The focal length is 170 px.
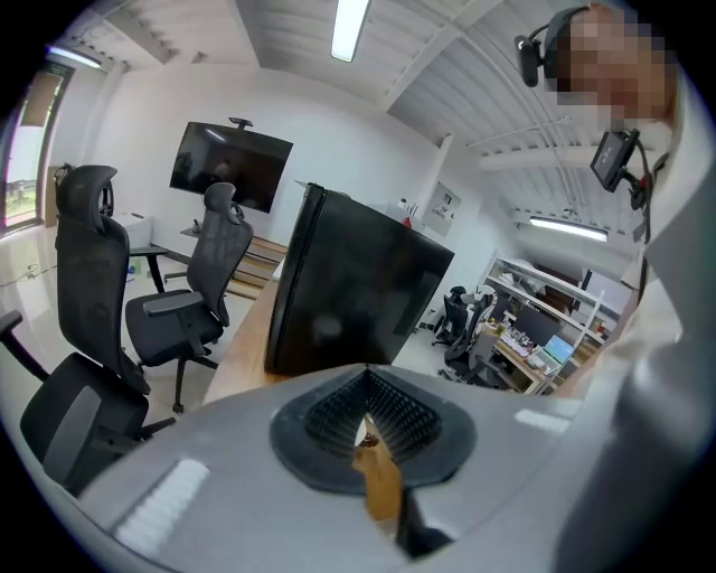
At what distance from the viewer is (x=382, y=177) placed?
179.5 cm

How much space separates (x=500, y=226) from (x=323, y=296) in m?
3.43

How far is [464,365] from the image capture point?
1.30 meters

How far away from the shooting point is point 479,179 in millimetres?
1929

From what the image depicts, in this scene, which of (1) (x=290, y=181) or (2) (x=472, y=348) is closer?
(2) (x=472, y=348)

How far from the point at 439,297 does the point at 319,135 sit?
2705mm

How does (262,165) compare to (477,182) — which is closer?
(262,165)

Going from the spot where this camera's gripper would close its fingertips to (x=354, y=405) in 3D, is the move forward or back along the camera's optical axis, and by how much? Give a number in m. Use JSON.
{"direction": "back", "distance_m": 0.022}

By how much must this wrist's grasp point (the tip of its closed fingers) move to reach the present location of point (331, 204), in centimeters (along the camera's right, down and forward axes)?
(-6.1, -19.6, 17.5)

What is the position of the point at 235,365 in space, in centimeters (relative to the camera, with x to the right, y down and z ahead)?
(-34.0, 22.3, 37.0)

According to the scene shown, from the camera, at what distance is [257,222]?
1.64 meters

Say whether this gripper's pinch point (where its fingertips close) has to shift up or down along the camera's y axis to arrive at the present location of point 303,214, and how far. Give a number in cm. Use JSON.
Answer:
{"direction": "up", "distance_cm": 17.8}

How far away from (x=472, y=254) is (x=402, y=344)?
103.83 inches

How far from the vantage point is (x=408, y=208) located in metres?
1.98

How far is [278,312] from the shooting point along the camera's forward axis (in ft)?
1.13

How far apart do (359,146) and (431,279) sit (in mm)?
1957

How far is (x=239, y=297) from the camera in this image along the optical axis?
164.9 cm

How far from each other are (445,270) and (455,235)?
2.18 metres

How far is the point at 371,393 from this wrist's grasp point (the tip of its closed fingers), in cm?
2.2

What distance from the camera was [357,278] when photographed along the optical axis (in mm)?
353

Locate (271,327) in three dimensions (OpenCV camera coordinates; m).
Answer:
(-0.209, 0.103, 0.360)

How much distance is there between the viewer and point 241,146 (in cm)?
109.6

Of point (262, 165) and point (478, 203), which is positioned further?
point (478, 203)

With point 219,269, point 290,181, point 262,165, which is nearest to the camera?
point 219,269

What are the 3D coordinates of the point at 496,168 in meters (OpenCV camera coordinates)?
(1.769, -1.509, 1.602)

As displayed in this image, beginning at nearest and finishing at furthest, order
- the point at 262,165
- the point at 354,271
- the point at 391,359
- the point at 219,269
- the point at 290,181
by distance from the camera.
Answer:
the point at 354,271, the point at 391,359, the point at 219,269, the point at 262,165, the point at 290,181

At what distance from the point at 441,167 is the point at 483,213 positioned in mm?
1073
